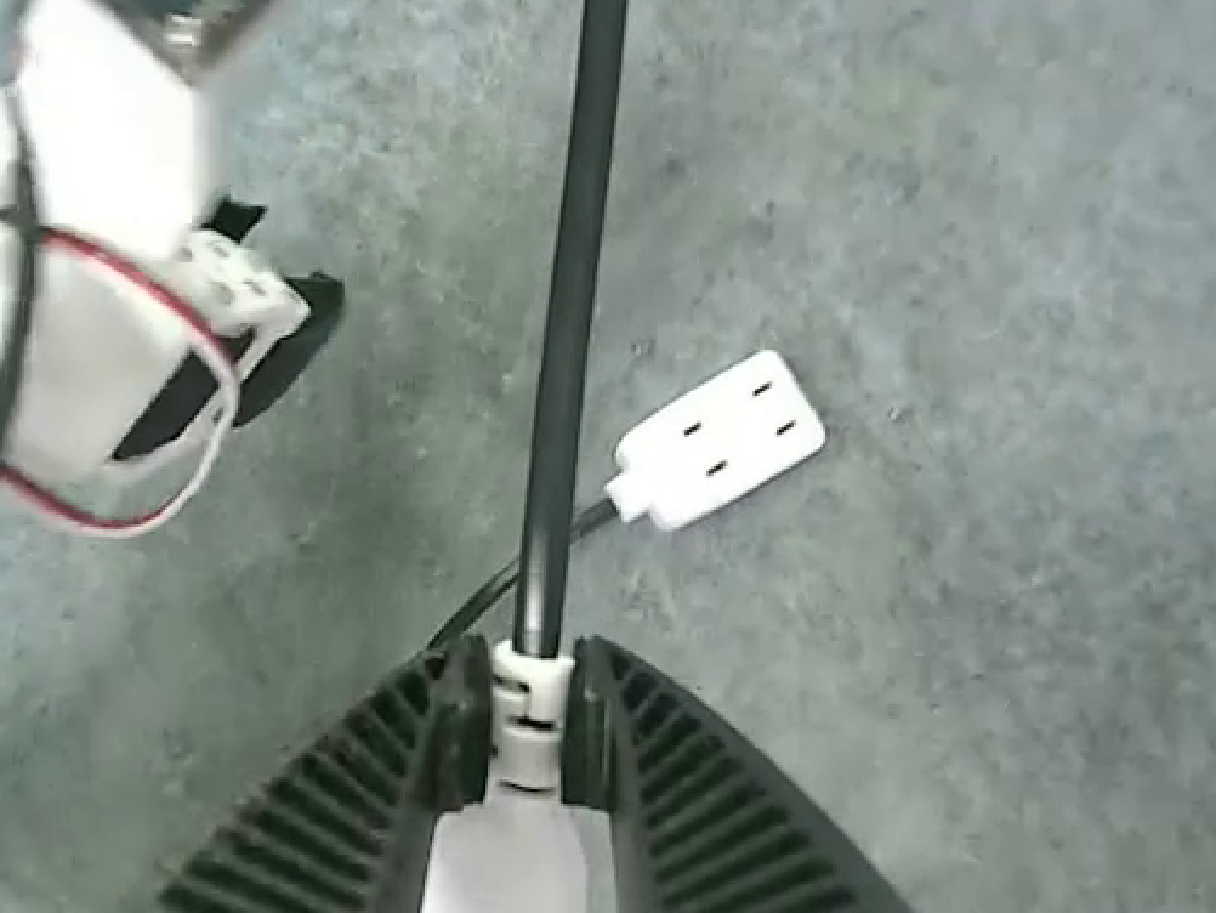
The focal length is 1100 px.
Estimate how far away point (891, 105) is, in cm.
31.5
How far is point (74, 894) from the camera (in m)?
0.285
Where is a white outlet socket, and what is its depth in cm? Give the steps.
Location: (717, 440)
Edge pixels: (612, 504), (803, 392)
Size in pixels = √((803 − 612)² + (504 − 392)²) = 221 px
True size ≈ 5.7 cm
Depth = focal length × true size / size in pixels = 1100 × 5.7 / 221 = 28.4 cm
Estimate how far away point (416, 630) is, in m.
0.296
